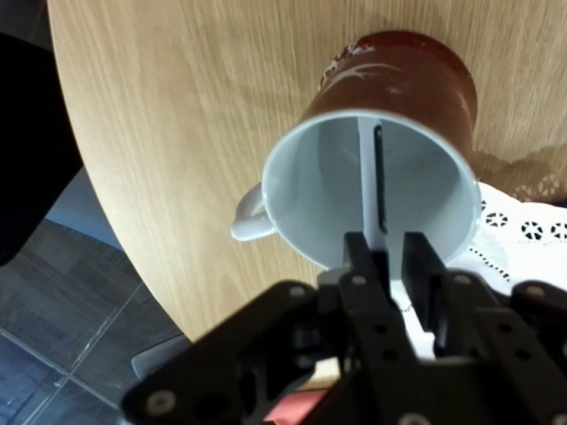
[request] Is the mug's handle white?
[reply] Yes, it's white.
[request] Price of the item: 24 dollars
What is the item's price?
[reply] 24 dollars
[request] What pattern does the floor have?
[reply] Tiled
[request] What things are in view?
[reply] A mug, a wooden table, a white lacy doily, a black gripper and a dark floor are in view.
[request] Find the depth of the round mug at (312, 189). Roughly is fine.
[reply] It's about 23cm away.
